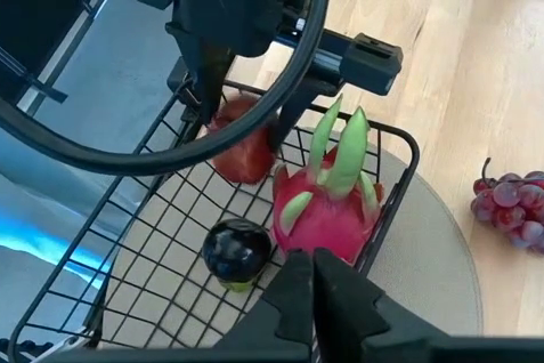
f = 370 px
Distance between the dark round fruit at (235, 248) and the pink dragon fruit at (326, 211) please
Give it in mm. Leave out the unit.
99
Please work out how wide the dark round fruit at (235, 248) is. Give it in mm. Leave out the unit.
60
From the camera's point of view, is the dark round fruit at (235, 248) or the pink dragon fruit at (326, 211) farther away?
dark round fruit
